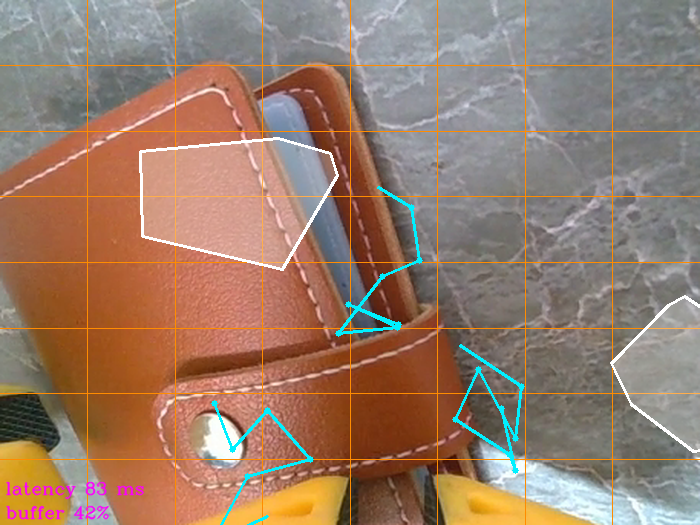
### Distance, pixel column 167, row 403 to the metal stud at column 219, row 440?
1.0 cm.

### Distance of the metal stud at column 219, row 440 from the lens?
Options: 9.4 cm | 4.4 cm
9.4 cm

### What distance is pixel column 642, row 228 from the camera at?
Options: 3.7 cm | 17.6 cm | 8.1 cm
8.1 cm

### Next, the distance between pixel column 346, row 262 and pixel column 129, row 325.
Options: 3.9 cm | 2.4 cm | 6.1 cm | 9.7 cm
3.9 cm

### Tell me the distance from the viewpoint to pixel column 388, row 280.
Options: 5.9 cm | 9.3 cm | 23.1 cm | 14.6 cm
9.3 cm

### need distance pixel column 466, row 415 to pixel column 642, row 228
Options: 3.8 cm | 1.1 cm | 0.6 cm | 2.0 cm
3.8 cm

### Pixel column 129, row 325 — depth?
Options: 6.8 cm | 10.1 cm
10.1 cm

